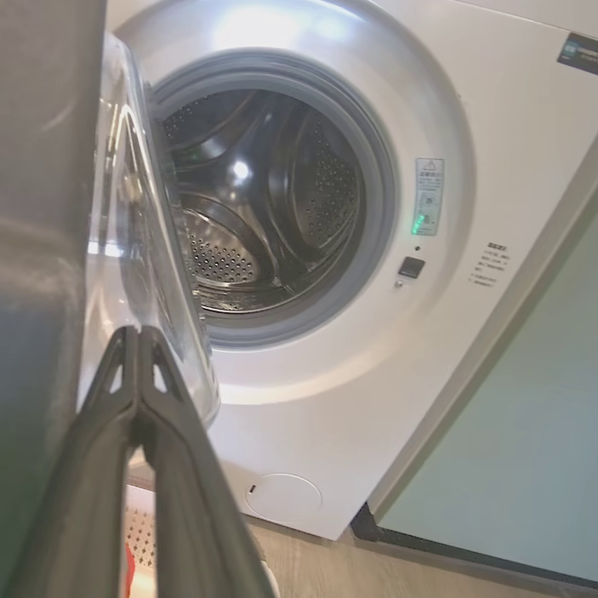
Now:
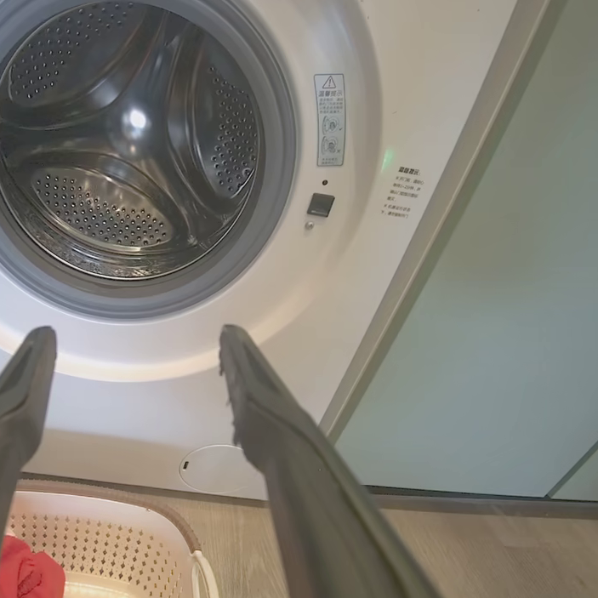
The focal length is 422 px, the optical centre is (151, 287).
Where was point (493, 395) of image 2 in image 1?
[569, 470]
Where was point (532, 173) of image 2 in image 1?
out of view
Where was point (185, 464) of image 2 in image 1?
[251, 488]
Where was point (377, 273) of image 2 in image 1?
[459, 335]
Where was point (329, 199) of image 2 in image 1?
[420, 263]
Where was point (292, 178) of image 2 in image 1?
[387, 241]
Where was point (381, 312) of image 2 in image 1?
[460, 372]
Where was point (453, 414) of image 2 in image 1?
[525, 483]
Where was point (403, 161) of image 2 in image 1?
[492, 238]
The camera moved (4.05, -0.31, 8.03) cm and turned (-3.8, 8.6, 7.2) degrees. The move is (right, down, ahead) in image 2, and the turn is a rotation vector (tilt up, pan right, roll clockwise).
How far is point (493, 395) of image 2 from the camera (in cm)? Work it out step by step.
Same point in image 1: (569, 470)
Lens distortion: too large to triangulate
Depth ≈ 53.5 cm
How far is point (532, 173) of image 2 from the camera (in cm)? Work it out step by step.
Same point in image 1: out of view, so can't triangulate
Depth ≈ 39.3 cm
